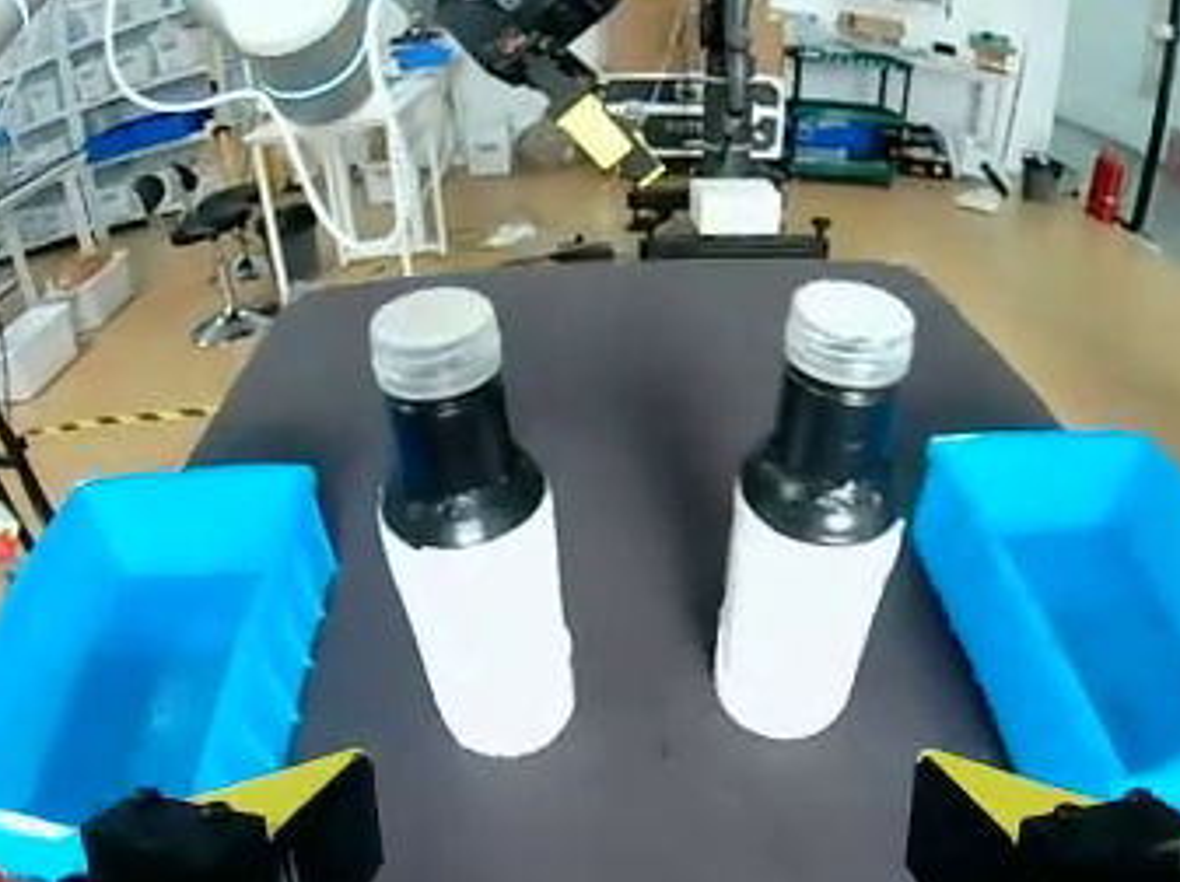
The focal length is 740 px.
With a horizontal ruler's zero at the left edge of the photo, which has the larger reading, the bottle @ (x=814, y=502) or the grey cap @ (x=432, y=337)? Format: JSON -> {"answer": "the bottle"}
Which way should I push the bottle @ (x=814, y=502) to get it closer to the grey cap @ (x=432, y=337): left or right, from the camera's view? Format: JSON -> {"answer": "left"}
